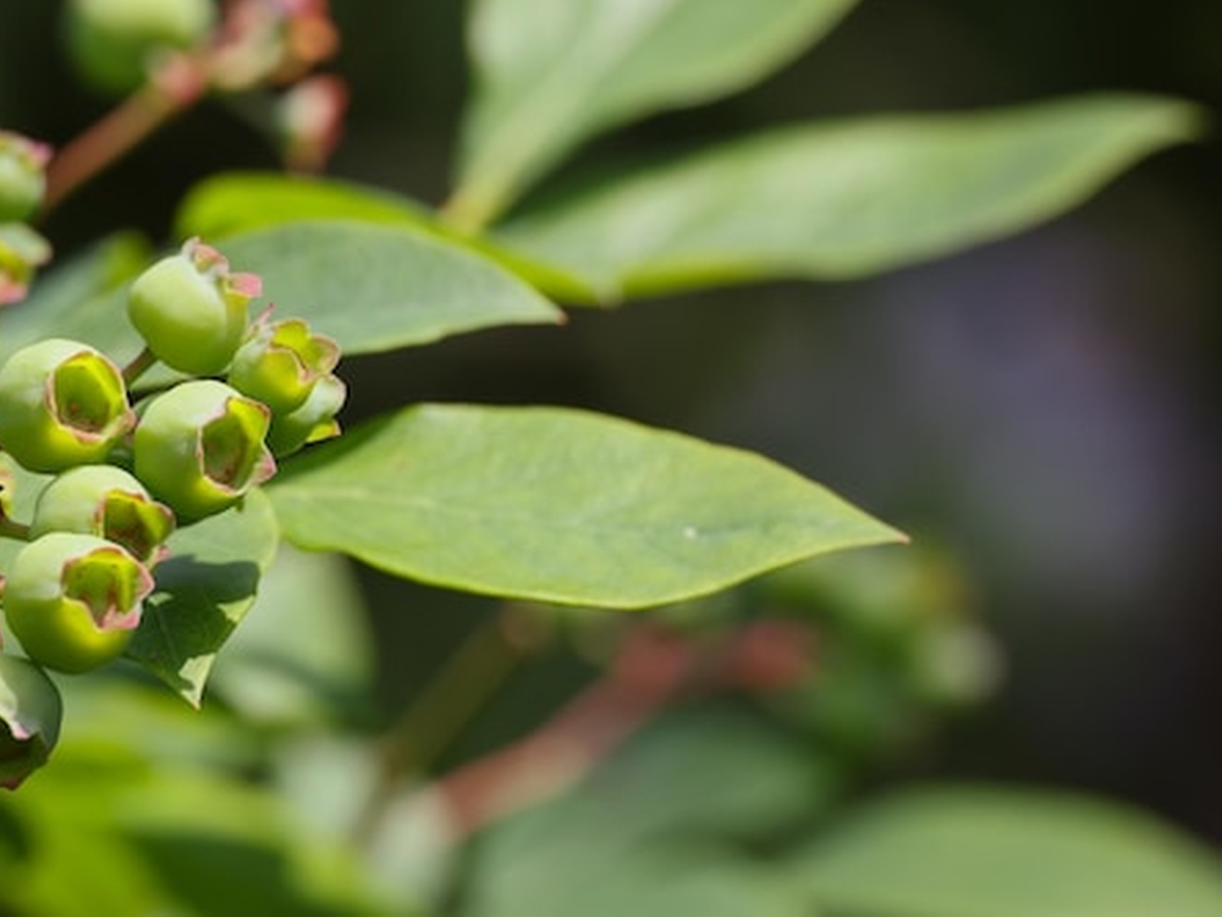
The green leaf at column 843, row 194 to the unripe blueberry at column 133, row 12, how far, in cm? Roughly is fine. Somewhere around 5 centimeters.
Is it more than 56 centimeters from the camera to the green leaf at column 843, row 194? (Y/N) N
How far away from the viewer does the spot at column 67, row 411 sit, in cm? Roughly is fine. It's roughly 16 centimeters from the lens.
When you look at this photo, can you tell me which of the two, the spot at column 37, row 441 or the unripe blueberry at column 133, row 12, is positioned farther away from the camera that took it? The farther one is the unripe blueberry at column 133, row 12.
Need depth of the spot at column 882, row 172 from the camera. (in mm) About 226 millimeters.
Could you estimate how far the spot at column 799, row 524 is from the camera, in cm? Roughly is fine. Around 17 centimeters.
